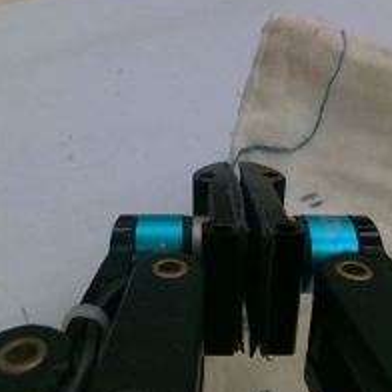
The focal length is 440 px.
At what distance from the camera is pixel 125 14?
0.858ft

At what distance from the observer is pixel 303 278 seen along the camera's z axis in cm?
8.2

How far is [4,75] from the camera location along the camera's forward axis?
0.220 meters

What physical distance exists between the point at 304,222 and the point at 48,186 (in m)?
0.125

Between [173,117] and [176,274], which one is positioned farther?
[173,117]

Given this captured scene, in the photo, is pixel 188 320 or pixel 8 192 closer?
pixel 188 320

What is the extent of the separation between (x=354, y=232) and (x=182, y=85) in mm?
160

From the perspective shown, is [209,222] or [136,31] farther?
[136,31]

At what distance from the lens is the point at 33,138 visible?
0.640 ft

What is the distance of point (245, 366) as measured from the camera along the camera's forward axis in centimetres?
14.2

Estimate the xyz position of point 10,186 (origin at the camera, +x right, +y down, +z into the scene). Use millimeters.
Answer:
(-76, -4, 178)

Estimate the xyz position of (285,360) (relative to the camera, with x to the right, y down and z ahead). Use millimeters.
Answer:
(28, 52, 140)

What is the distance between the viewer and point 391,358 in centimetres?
5.5

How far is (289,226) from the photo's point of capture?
0.263 feet

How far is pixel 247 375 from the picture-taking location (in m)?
0.141

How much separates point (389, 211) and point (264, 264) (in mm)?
88

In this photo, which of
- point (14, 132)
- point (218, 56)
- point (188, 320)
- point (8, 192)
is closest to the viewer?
point (188, 320)

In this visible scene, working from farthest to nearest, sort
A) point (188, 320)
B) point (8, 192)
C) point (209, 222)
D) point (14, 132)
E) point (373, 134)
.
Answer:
point (14, 132) → point (8, 192) → point (373, 134) → point (209, 222) → point (188, 320)

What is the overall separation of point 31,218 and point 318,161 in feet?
0.362

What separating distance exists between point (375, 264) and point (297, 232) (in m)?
0.014

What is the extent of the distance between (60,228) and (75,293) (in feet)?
0.091

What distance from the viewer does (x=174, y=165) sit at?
0.192 meters

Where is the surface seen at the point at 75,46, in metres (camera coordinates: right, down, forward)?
(-0.068, -0.083, 0.238)
